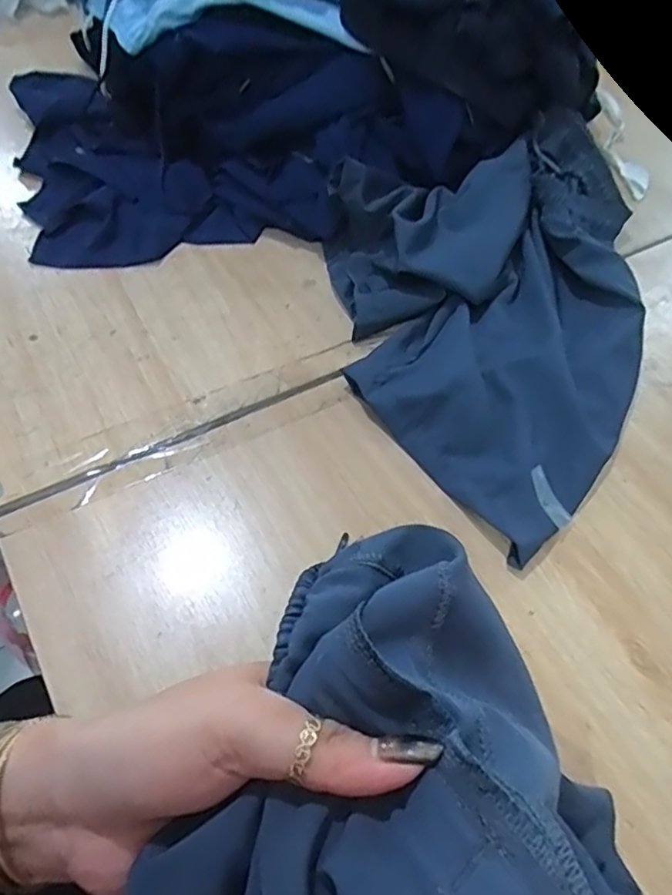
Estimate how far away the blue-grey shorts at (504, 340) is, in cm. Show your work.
Opposite edges: (521, 137), (521, 569)
Actual size ≈ 41.5 cm
Apparent size = 569 - 137 = 432 px
Focal length ≈ 610 px
Distance = focal length × actual size / apparent size = 610 × 41.5 / 432 = 58.6 cm
